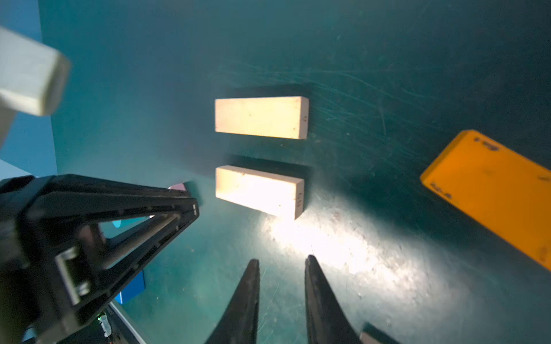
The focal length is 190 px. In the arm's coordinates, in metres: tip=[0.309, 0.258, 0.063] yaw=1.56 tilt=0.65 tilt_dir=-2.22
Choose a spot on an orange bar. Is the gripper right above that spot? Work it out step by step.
Orange bar: pixel (491, 191)
Going straight down, the gripper lands at: (312, 227)
Gap right in the picture ≈ 0.082 m
Gap up in the picture ≈ 0.038 m
Picture right, in the arm's axes = (cos(yaw), sin(yaw)) = (cos(1.56), sin(1.56)) = (0.011, 1.000)
Picture up, in the arm's axes = (-sin(yaw), cos(yaw)) = (-1.000, 0.011)
Move = gap right · picture right + gap up · picture up = 0.082 · (0.011, 1.000) + 0.038 · (-1.000, 0.011) = (-0.037, 0.082) m
New position = tip + move = (0.309, 0.258) + (-0.037, 0.082) = (0.272, 0.340) m
Distance to move = √((-0.037)² + 0.082²) = 0.090 m
Lined up (within 0.02 m)? 0.090 ≥ 0.02, so no
